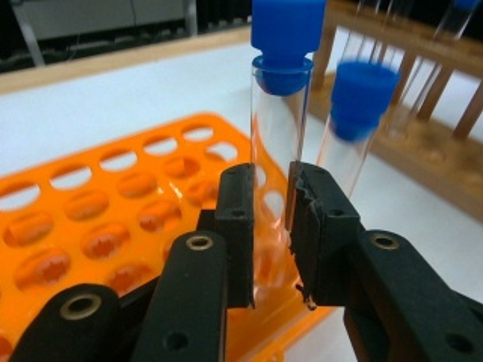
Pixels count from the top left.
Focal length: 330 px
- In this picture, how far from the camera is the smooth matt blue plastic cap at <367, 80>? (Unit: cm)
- Approx. 8.2 cm.
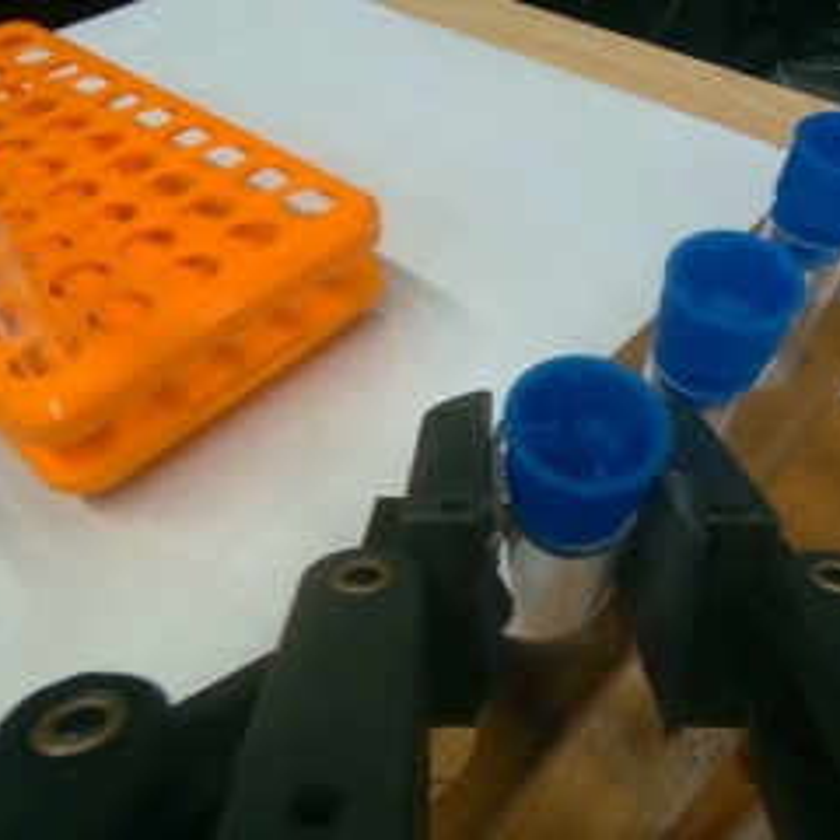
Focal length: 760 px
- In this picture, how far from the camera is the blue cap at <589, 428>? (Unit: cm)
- Approx. 8.6 cm.
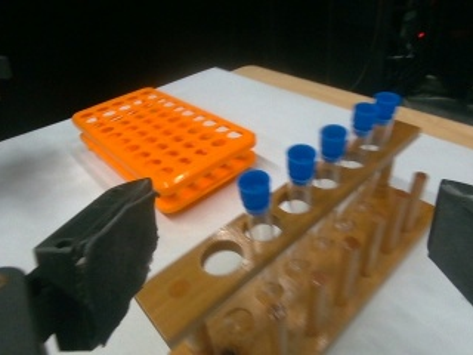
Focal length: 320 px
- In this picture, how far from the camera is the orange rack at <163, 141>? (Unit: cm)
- Approx. 35.3 cm.
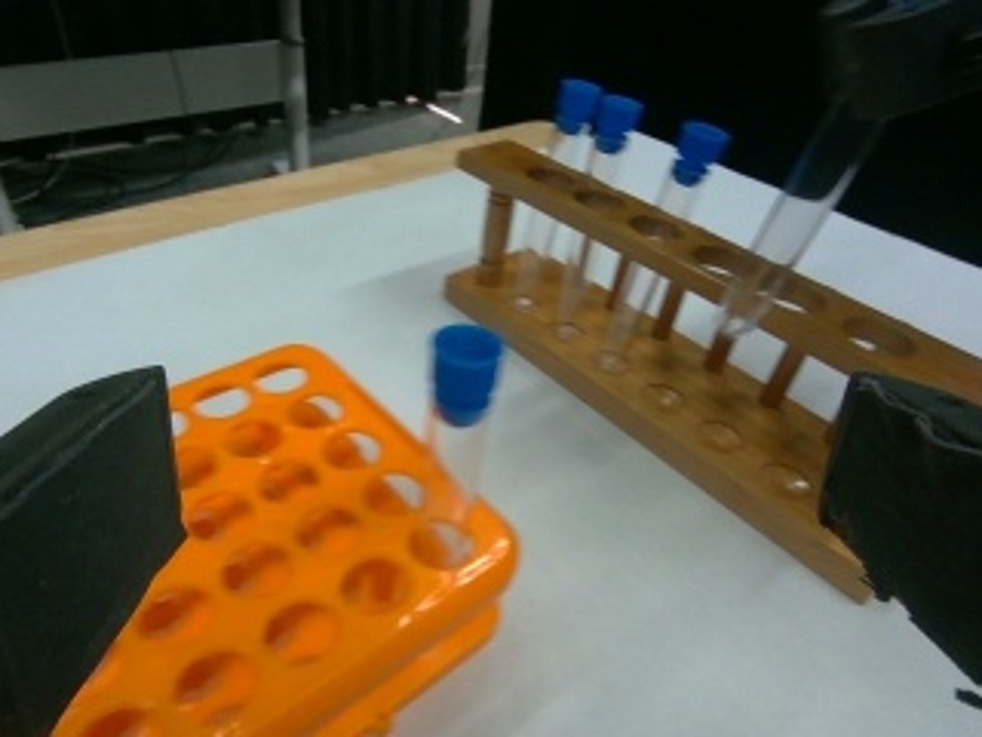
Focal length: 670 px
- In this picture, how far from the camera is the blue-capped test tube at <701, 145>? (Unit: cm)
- Approx. 24.5 cm.
